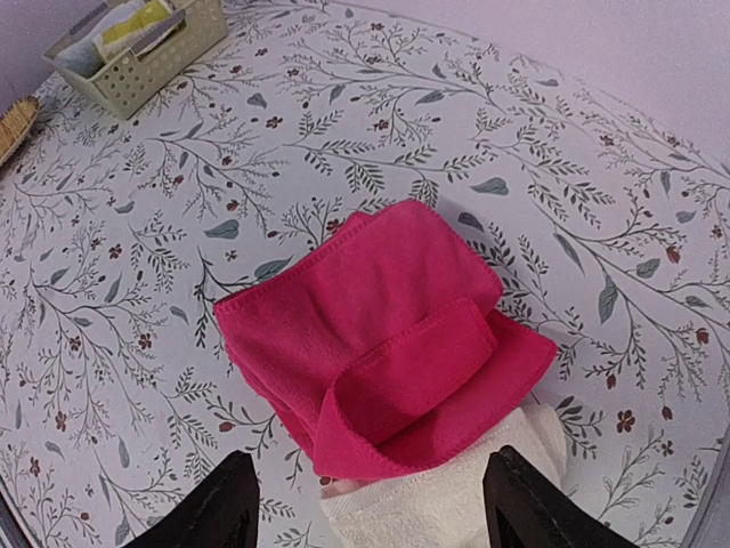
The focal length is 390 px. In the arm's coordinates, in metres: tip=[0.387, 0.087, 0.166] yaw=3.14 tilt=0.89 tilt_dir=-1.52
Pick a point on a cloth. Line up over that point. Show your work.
Cloth: pixel (381, 353)
Spot straight below the gripper: (385, 460)
Gap right in the picture ≈ -0.002 m
Gap up in the picture ≈ 0.060 m
Picture right, in the arm's axes = (cos(yaw), sin(yaw)) = (cos(3.14), sin(3.14)) = (-1.000, 0.002)
Picture up, in the arm's axes = (-sin(yaw), cos(yaw)) = (-0.002, -1.000)
Move = gap right · picture right + gap up · picture up = -0.002 · (-1.000, 0.002) + 0.060 · (-0.002, -1.000) = (0.002, -0.060) m
Goal = tip + move = (0.387, 0.087) + (0.002, -0.060) = (0.389, 0.027) m
Length of the move = √(0.002² + (-0.060)²) = 0.060 m
Lined up before the move (within 0.02 m)? 0.060 ≥ 0.02, so no
